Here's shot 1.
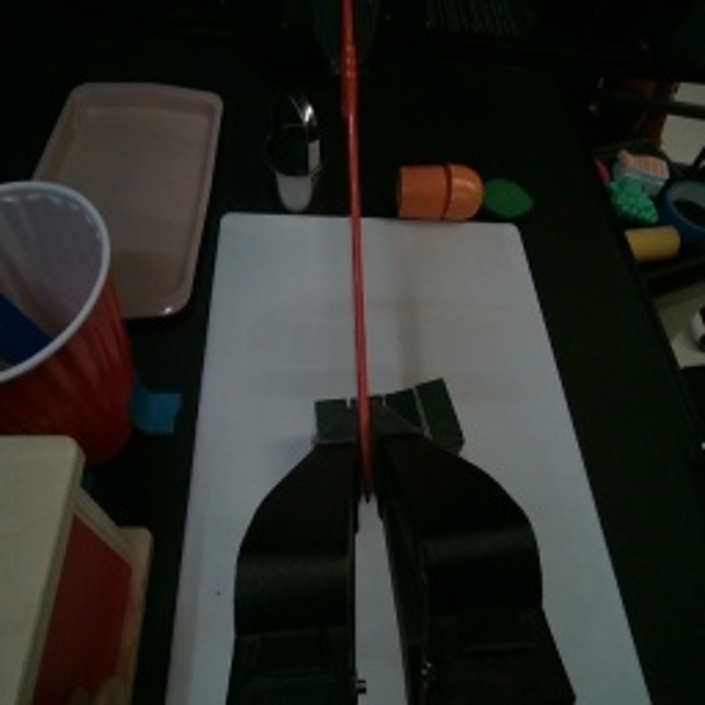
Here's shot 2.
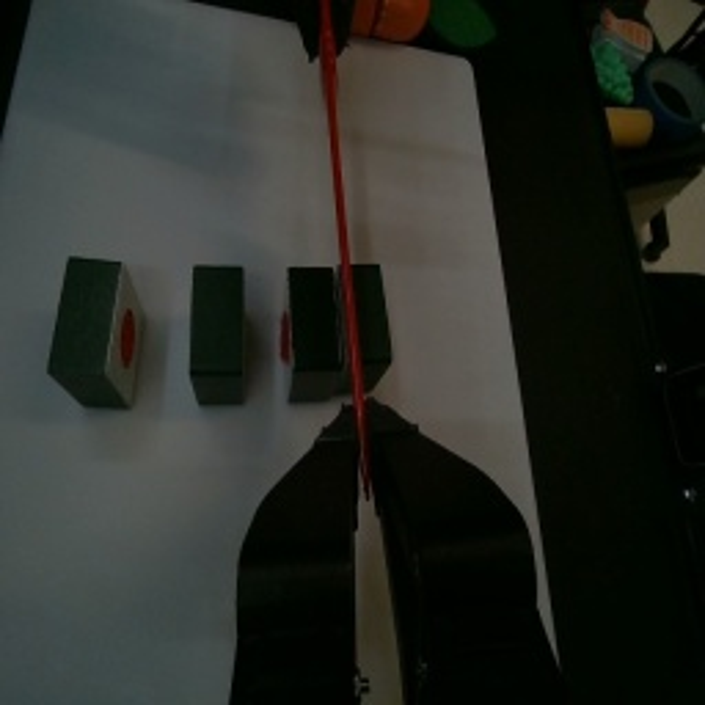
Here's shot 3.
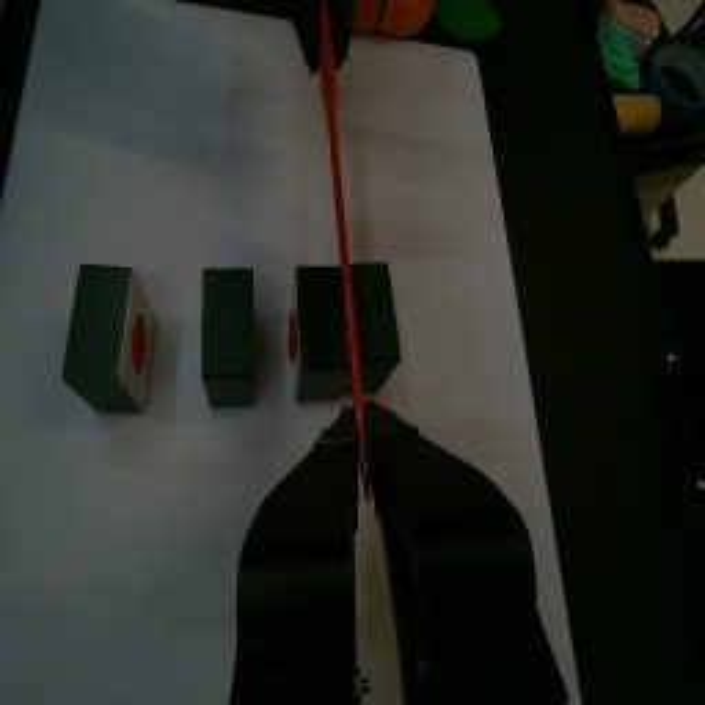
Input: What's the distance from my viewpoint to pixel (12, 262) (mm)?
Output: 190
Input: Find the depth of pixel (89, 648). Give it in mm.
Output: 157
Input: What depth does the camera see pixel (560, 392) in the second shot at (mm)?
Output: 226
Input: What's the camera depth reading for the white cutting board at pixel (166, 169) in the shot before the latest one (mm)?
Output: 215
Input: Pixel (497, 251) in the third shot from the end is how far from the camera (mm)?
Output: 366
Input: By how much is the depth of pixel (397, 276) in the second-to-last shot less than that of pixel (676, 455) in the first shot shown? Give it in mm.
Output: 72
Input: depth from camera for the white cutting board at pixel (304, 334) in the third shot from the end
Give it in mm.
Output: 312
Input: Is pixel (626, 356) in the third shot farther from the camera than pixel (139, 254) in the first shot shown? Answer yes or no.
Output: no
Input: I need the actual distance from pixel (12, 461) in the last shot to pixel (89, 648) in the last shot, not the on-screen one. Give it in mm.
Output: 65
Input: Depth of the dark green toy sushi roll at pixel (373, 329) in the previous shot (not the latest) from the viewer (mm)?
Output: 169
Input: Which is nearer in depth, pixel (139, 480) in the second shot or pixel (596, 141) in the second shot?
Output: pixel (139, 480) in the second shot
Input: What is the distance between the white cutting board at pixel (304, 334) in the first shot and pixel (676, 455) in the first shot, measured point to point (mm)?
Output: 272
